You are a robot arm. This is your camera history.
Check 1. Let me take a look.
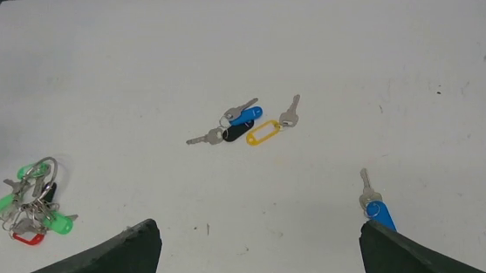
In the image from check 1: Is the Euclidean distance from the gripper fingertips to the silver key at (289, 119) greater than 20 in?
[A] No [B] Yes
[A] No

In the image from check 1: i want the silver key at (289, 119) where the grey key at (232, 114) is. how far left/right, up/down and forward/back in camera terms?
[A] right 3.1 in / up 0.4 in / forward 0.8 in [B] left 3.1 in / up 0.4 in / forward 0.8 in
[B] left 3.1 in / up 0.4 in / forward 0.8 in

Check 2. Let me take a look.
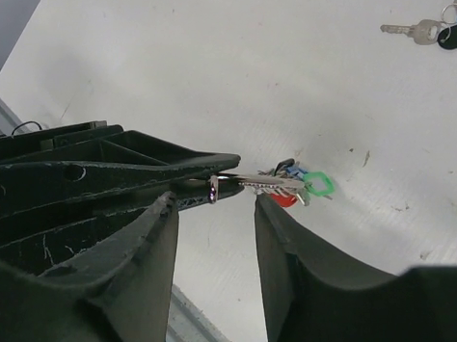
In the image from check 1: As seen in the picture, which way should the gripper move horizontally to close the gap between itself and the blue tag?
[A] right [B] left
[B] left

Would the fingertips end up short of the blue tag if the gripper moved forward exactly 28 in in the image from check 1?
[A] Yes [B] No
[B] No

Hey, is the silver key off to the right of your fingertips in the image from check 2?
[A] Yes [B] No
[A] Yes

